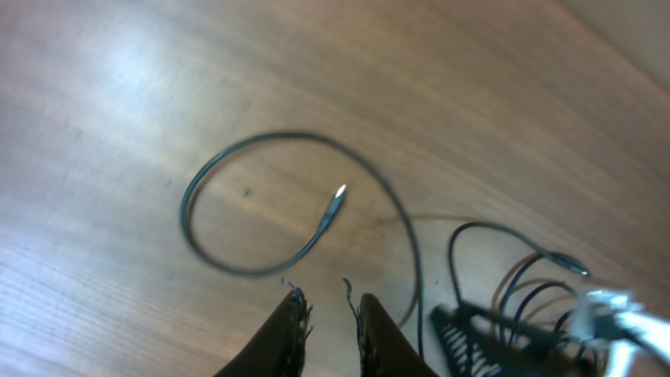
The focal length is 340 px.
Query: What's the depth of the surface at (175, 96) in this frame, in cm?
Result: I'd estimate 32.1 centimeters.
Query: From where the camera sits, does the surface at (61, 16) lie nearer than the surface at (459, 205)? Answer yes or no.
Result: yes
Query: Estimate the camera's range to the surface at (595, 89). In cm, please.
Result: Approximately 42.6 centimeters.
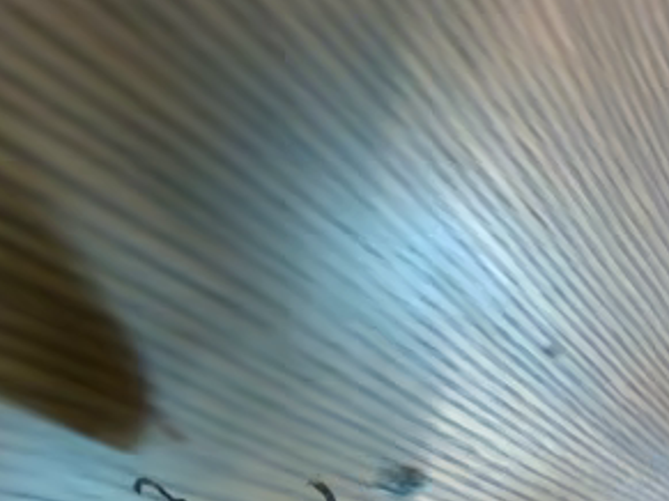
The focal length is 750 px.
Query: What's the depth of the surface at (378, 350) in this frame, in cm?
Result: I'd estimate 11.3 centimeters.
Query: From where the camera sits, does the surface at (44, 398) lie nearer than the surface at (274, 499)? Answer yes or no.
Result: yes
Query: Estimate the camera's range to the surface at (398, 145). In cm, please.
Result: Approximately 9.4 centimeters.
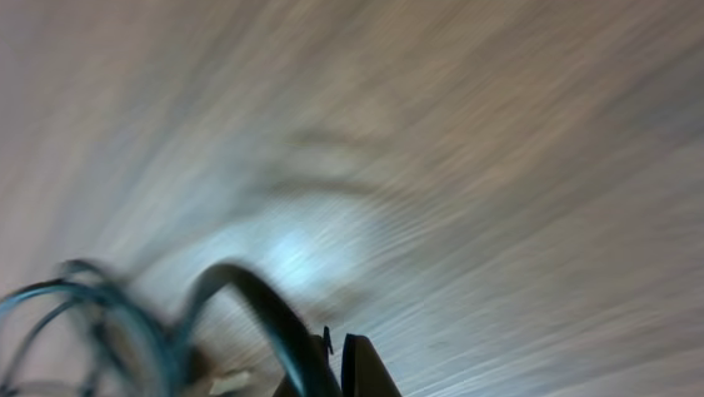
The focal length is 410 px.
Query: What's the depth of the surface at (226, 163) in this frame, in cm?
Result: I'd estimate 24.4 centimeters.
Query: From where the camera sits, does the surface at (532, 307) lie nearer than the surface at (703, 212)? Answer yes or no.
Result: no
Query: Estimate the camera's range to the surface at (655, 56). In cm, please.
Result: Approximately 15.3 centimeters.
